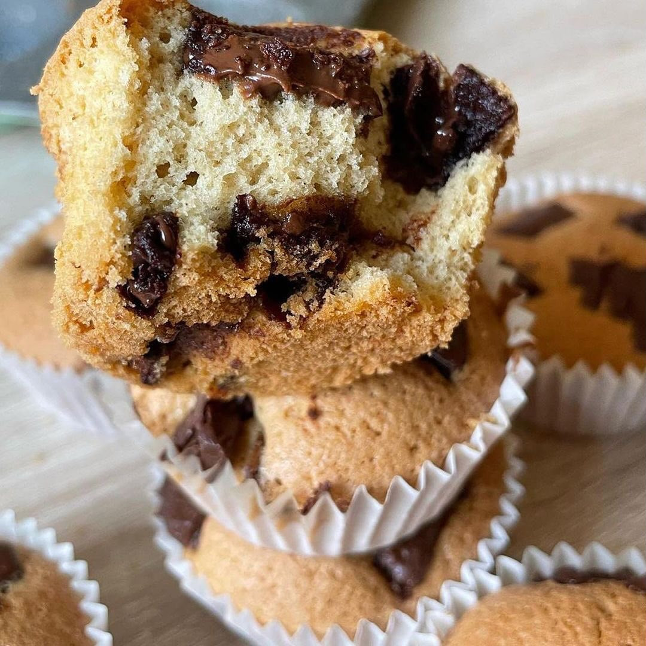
**What's nearer the camera in this picture, the chocolate chunk at 279,63 or the chocolate chip muffin at 346,420? Return JSON.**
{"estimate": "chocolate chunk"}

**Compute the depth of the white paper liner at 363,508 in camera coordinates. (Unit: centimetres) Roughly is fine. Return JSON.**
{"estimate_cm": 18}

**Can you tell me which is farther away, pixel 138,338 or pixel 627,344? Return JSON.**
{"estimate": "pixel 627,344"}

**how far is the chocolate chunk at 279,63 from the white paper liner at 363,508 in real life
(Unit: centimetres) Roughly is fine. Return JSON.**
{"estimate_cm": 7}

**For this image, determine the depth of pixel 374,299. (Unit: centimetres) Roughly is fine. Return JSON.**
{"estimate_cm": 16}

